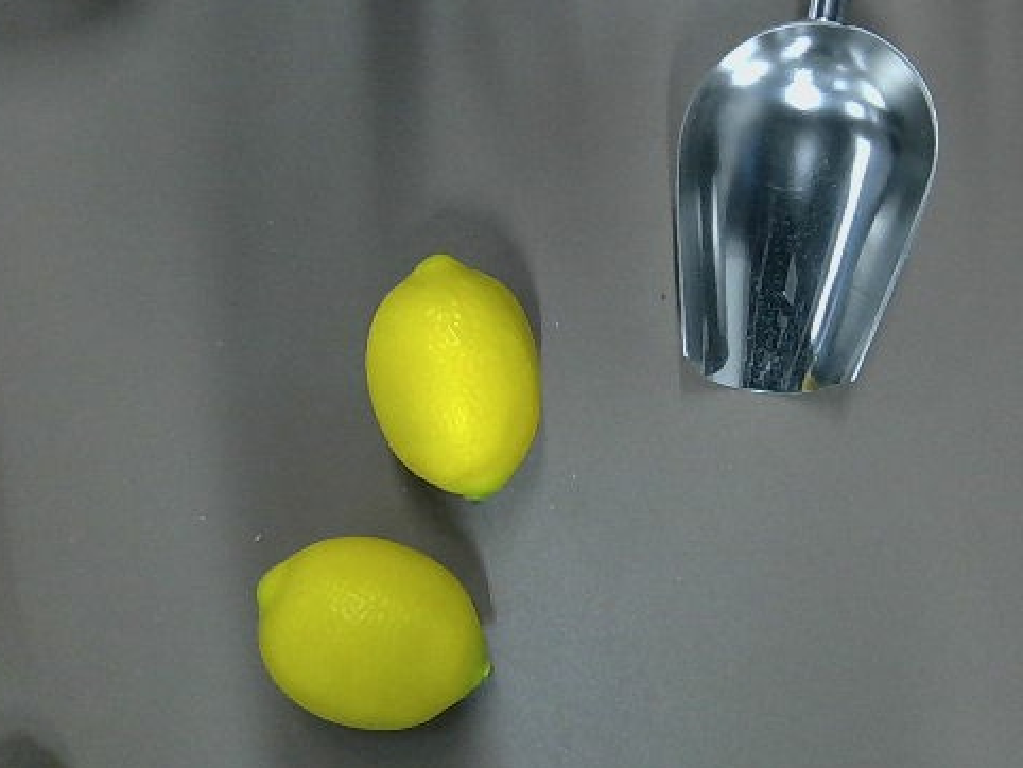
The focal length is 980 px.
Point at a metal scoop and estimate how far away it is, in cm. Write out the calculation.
Position in the image: (805, 202)
Edges: (724, 56), (936, 127)
Size in pixels = sqrt((936 - 724)^2 + (127 - 56)^2) = 224 px
True size: about 8.4 cm
Depth = focal length * true size / size in pixels = 980 * 8.4 / 224 = 36.8 cm
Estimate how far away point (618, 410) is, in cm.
41.0
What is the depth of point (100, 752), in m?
0.412
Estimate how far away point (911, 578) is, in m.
0.413
